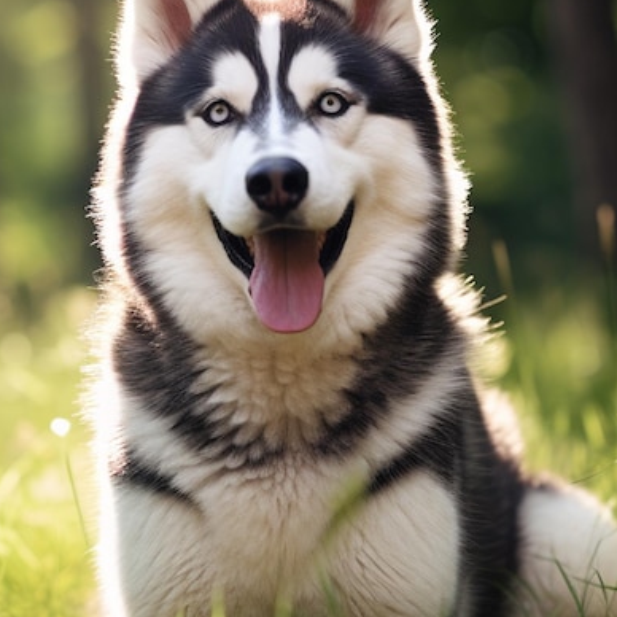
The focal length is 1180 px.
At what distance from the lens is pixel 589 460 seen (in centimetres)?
502

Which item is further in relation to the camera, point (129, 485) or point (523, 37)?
point (523, 37)

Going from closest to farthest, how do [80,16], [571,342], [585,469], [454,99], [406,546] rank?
1. [406,546]
2. [585,469]
3. [571,342]
4. [80,16]
5. [454,99]

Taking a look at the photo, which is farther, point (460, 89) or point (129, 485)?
point (460, 89)

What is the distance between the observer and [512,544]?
396cm

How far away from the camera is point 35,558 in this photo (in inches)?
169

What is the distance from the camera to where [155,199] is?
328 cm

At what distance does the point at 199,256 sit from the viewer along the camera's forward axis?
129 inches

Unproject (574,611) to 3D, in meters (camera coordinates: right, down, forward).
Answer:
(0.85, 0.97, 3.78)

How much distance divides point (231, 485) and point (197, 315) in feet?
1.58

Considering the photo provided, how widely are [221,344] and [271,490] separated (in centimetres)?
44

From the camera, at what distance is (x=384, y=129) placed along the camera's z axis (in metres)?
3.28

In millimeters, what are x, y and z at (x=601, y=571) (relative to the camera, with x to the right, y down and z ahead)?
(929, 834, 3731)

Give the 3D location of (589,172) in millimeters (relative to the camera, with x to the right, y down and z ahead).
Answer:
(1963, -951, 8221)

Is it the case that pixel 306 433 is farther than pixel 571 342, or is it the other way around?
pixel 571 342

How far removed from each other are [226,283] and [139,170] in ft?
1.37

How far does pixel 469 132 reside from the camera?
23833mm

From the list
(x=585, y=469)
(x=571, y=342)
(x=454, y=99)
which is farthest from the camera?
(x=454, y=99)

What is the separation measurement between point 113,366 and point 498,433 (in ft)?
5.02

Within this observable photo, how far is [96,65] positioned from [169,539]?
42.6ft

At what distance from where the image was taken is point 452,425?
3.35 m

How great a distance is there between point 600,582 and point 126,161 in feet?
6.03

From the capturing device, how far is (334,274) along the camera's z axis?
3229 mm
